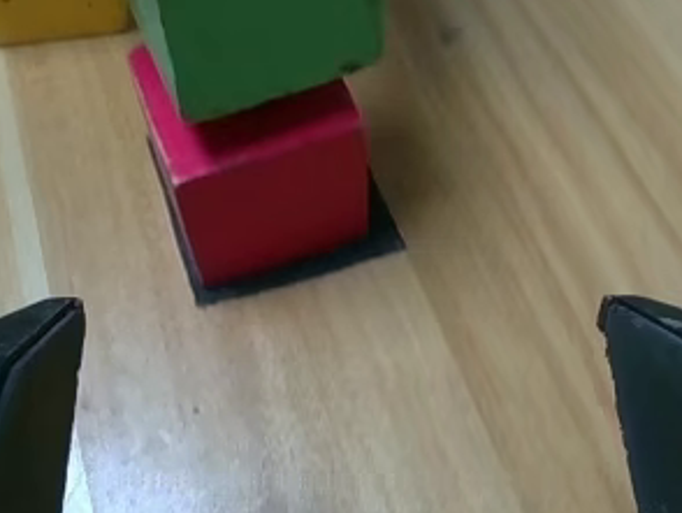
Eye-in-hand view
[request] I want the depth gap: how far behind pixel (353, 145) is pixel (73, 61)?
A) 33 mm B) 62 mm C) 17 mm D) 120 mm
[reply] B) 62 mm
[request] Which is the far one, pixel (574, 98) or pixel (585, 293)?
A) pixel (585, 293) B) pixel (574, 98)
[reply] B) pixel (574, 98)
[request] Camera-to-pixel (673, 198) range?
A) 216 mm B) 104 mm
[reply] A) 216 mm
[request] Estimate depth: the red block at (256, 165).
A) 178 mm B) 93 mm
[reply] A) 178 mm
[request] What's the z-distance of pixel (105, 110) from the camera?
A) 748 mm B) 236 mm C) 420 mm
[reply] B) 236 mm
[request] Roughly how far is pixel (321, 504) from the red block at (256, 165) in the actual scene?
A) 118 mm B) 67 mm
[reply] B) 67 mm
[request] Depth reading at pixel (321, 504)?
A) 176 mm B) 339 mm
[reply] A) 176 mm
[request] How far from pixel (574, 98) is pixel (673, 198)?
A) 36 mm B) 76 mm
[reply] A) 36 mm
